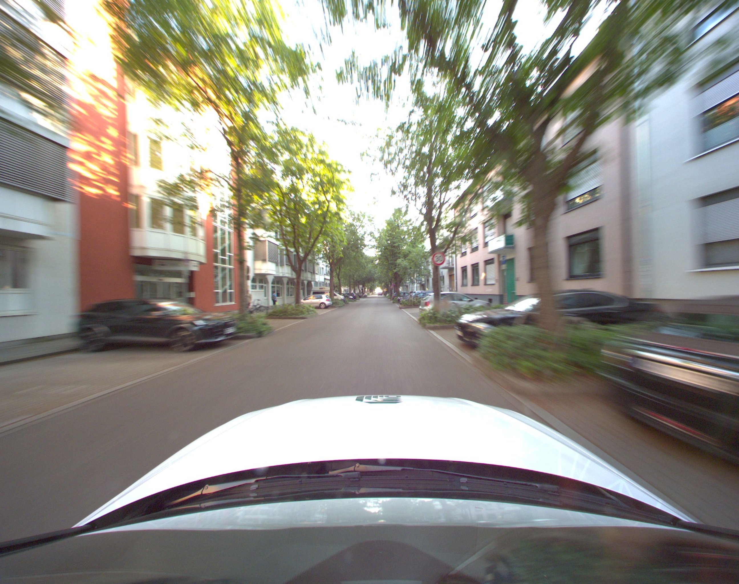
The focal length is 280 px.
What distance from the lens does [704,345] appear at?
7.54 feet

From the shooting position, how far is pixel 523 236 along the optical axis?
1625cm

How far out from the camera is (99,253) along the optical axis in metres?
11.3

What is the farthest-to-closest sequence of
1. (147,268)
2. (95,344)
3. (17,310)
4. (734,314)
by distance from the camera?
(147,268)
(17,310)
(95,344)
(734,314)

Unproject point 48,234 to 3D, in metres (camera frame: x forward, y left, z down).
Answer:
(8.41, 9.92, -1.67)

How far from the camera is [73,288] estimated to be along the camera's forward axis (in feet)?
33.2

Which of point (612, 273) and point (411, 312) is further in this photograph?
point (411, 312)

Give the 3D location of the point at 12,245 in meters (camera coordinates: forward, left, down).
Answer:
(8.45, 11.07, -1.37)

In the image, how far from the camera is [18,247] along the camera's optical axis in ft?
28.3

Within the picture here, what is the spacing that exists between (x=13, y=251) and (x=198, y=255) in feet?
23.2

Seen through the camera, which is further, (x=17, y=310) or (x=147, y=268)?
(x=147, y=268)

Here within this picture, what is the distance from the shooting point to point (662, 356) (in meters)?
2.55

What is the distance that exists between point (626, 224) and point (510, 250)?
28.9 ft

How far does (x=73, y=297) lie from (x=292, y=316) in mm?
9451

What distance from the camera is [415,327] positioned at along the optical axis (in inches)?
474

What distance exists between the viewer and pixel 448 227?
46.9 ft

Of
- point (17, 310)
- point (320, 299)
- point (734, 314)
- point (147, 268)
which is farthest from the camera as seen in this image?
point (320, 299)

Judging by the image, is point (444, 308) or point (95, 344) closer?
point (95, 344)

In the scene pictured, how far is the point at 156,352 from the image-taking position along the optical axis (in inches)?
308

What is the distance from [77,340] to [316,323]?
8.87 metres

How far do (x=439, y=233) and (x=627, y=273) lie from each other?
8465 mm

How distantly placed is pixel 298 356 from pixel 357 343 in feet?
6.75

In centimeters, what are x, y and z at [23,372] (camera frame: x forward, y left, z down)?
(595, 756, 174)
